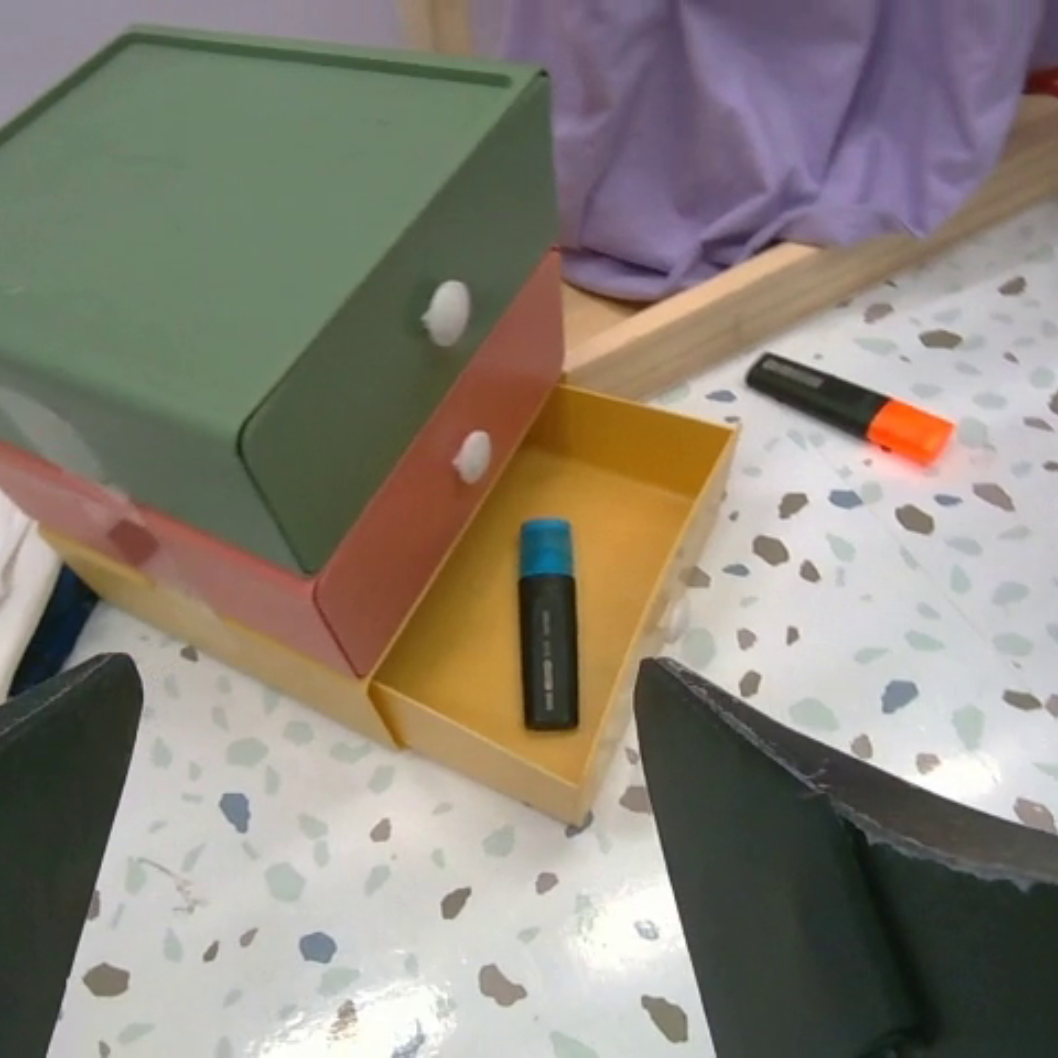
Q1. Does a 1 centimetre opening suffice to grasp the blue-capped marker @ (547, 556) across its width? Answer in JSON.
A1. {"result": false}

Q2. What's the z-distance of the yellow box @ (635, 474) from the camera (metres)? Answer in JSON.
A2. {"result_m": 0.45}

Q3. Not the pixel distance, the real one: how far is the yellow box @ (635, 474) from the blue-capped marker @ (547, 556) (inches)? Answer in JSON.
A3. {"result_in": 3}

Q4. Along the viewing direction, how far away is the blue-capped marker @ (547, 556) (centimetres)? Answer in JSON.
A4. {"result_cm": 42}

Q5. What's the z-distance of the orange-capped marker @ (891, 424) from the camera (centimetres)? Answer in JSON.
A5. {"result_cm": 43}

